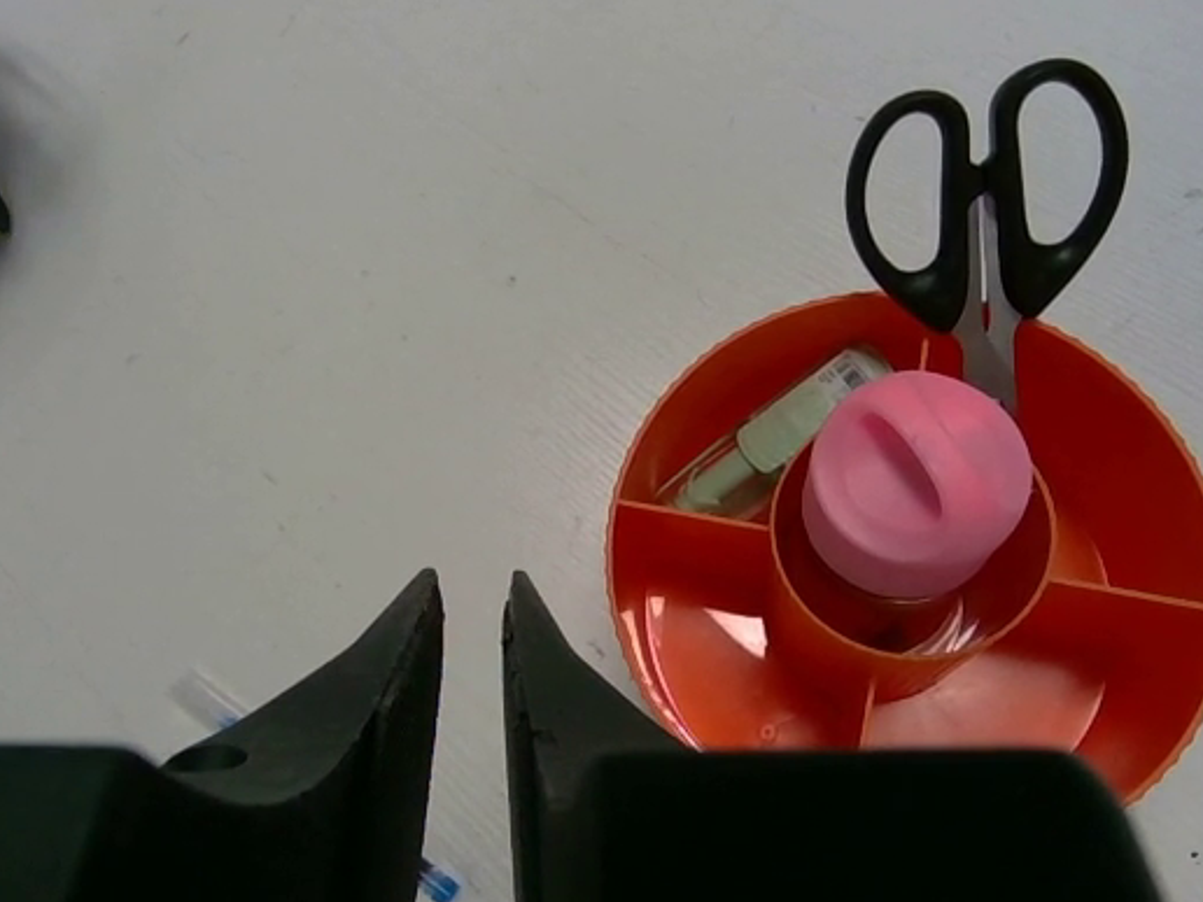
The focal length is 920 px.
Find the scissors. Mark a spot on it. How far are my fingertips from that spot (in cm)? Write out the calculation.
Where the fingertips would meet: at (472, 591), depth ~ 14.9 cm
Scissors: at (989, 259), depth ~ 23.2 cm
Forward = object depth - fingertip depth = 23.2 - 14.9 = 8.3 cm
Right of the fingertips ~ 12.9 cm
Down from the fingertips ~ -7.5 cm
Distance = sqrt(forward**2 + right**2 + down**2) = sqrt(8.3**2 + 12.9**2 + (-7.5)**2) = 17.1 cm
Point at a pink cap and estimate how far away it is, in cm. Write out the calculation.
Location: (917, 488)
Edge pixels: (833, 569), (989, 399)
Size in the image = sqrt((989 - 833)**2 + (569 - 399)**2) = 231 px
Physical size ~ 4.6 cm
Depth = focal length * physical size / size in the image = 920 * 4.6 / 231 = 18.3 cm
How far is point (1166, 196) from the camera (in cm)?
33.5
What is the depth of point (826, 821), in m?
0.032
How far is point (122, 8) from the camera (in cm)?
51.6
